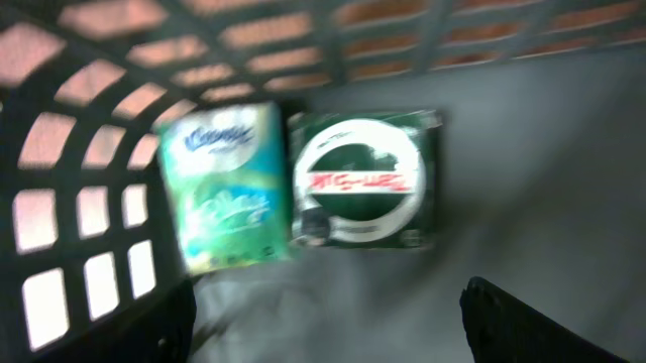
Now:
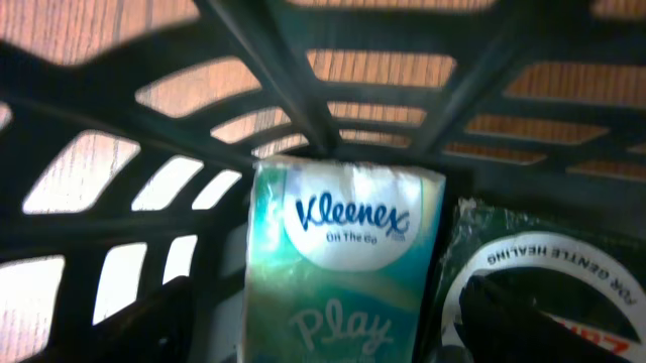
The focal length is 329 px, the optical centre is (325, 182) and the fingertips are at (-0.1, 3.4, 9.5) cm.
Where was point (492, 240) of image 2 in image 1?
[315, 134]
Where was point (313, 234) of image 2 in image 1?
[197, 153]
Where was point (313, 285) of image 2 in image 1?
[208, 184]
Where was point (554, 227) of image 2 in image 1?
[351, 115]
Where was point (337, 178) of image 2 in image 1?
[205, 118]
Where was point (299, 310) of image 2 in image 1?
[204, 201]
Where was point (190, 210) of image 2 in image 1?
[129, 163]
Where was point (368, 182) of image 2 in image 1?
[225, 115]
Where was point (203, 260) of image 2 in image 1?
[155, 204]
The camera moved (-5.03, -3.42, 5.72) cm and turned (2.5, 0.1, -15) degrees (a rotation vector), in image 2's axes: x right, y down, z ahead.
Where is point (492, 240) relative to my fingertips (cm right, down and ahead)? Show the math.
Same point in image 1: (315, 134)
Lens distortion: small
With the camera's turn undone = (315, 134) rotated by (-2.5, -0.1, 15) degrees = (325, 147)
Parallax in x = 325 - 492 = -167 px
Pixels from centre = 325 - 325 = 0 px
Depth = (focal length * move right - pixels from centre * move ahead) / parallax = (329 * (-5.03) - 0 * 5.72) / (-167) = (-1654.87 - 0) / (-167) = -1654.87 / (-167) = 9.9 cm
Right of the camera = (x - centre x) * depth / focal length = (492 - 325) * 9.9 / 329 = 5.0 cm
Down from the camera = (y - centre y) * depth / focal length = (240 - 182) * 9.9 / 329 = 1.7 cm
Offset = (right, down, depth) - fingertips = (5.0, 1.7, 9.9) - (-0.1, 3.4, 9.5) = (5.1, -1.7, 0.4) cm
Between the fingers? no
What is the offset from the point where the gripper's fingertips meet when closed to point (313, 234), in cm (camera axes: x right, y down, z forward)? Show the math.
Same point in image 1: (197, 153)
Lens distortion: small
With the camera's turn undone = (197, 153) rotated by (-2.5, -0.1, 15) degrees = (207, 135)
Parallax in x = 207 - 313 = -106 px
Pixels from centre = 207 - 325 = -118 px
Depth = (focal length * move right - pixels from centre * move ahead) / parallax = (329 * (-5.03) - (-118) * 5.72) / (-106) = (-1654.87 - (-674.96)) / (-106) = -979.91 / (-106) = 9.2 cm
Right of the camera = (x - centre x) * depth / focal length = (313 - 325) * 9.2 / 329 = -0.3 cm
Down from the camera = (y - centre y) * depth / focal length = (234 - 182) * 9.2 / 329 = 1.5 cm
Offset = (right, down, depth) - fingertips = (-0.3, 1.5, 9.2) - (-0.1, 3.4, 9.5) = (-0.2, -1.9, -0.3) cm
Between the fingers? no
